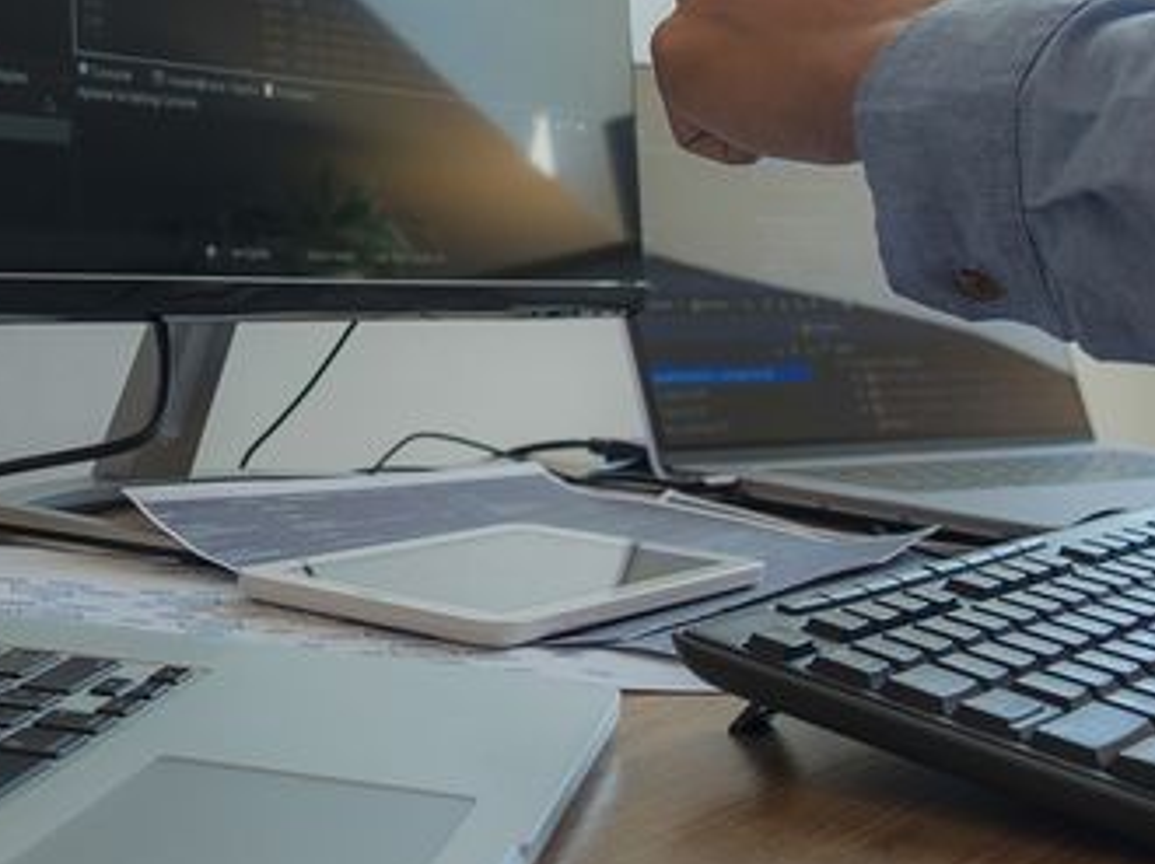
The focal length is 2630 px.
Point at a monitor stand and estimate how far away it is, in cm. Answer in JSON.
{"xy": [134, 466], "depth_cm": 113.5}
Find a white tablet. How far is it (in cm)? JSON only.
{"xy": [498, 582], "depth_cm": 91.1}
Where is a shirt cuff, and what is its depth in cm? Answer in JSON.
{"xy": [960, 155], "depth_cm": 83.5}
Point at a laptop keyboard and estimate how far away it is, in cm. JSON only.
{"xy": [1009, 470], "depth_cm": 125.1}
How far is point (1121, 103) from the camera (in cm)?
79.3
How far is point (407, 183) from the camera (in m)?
1.13
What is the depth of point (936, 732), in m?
0.72
